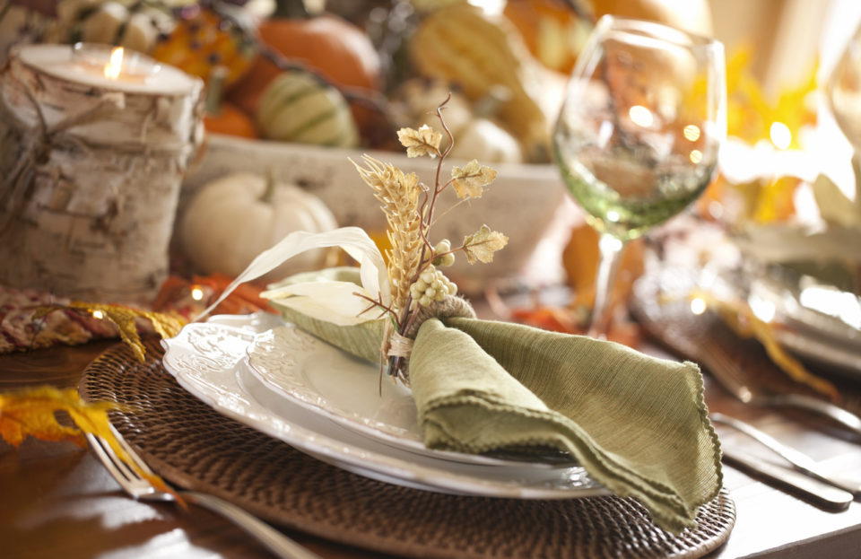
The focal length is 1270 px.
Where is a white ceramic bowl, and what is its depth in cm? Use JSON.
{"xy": [358, 205], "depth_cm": 90.7}
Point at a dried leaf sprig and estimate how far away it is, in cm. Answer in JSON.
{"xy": [419, 222], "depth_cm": 58.5}
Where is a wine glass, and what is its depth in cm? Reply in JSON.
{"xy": [639, 132], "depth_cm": 78.6}
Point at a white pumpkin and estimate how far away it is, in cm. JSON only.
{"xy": [251, 224], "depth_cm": 82.1}
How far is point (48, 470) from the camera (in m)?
0.545
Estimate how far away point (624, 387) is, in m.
0.584
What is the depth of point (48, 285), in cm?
71.2
